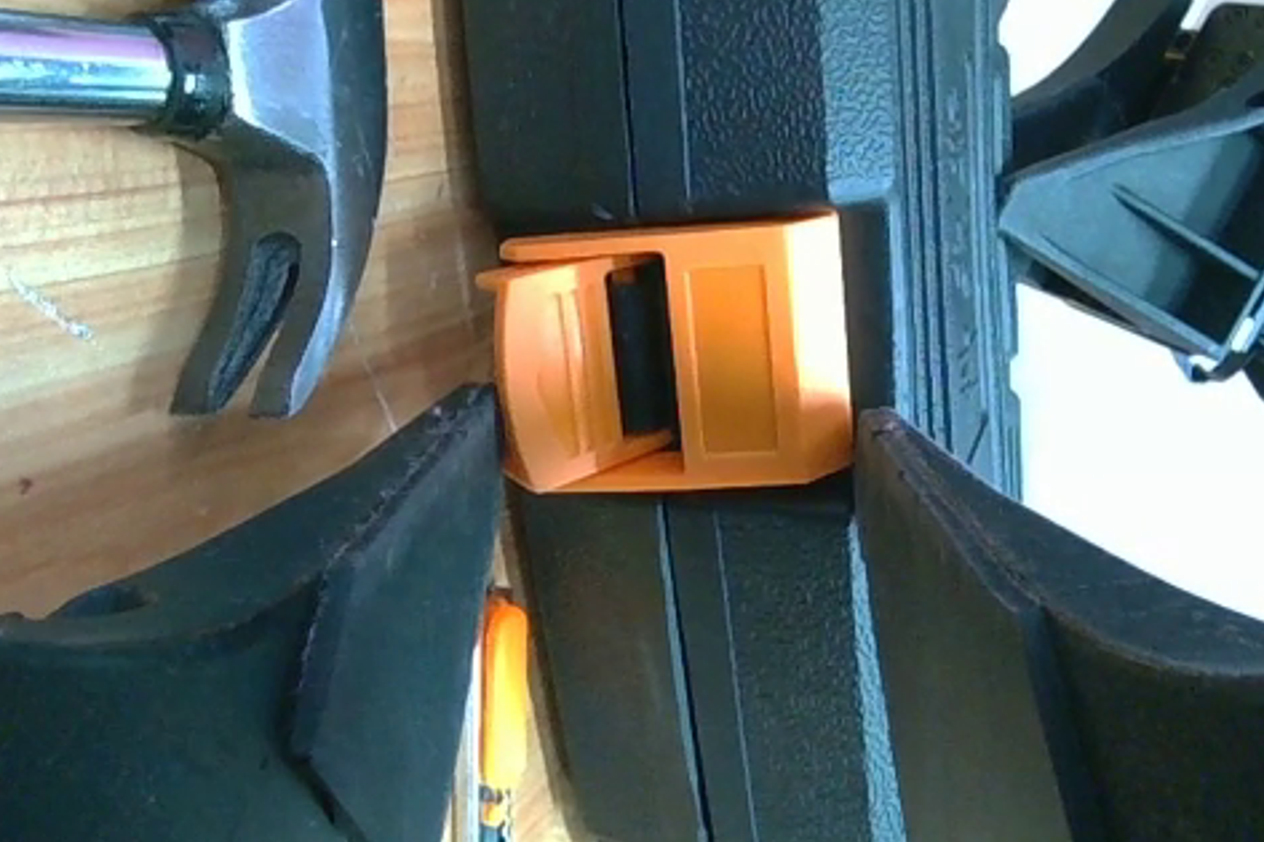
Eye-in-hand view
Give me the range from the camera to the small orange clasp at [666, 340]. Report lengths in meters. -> 0.148 m
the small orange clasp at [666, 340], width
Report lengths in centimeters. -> 4.7 cm
